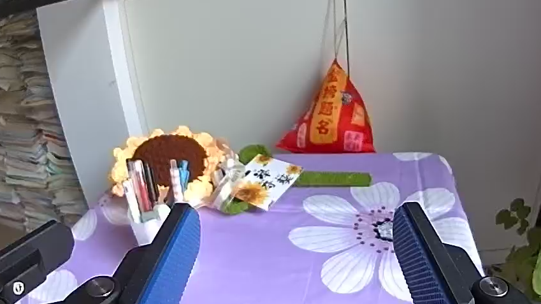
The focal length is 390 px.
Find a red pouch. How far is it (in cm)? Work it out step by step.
Pixel: (334, 124)
Endpoints: (310, 105), (374, 149)
Size in the image = √((374 − 310)² + (149 − 105)²) = 78 px
Physical size ≈ 15.8 cm
Depth = focal length × physical size / size in the image = 390 × 15.8 / 78 = 79.0 cm
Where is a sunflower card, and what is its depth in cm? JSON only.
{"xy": [267, 176], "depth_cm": 59.9}
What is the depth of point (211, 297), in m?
0.406
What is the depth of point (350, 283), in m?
0.416
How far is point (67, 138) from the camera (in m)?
0.961
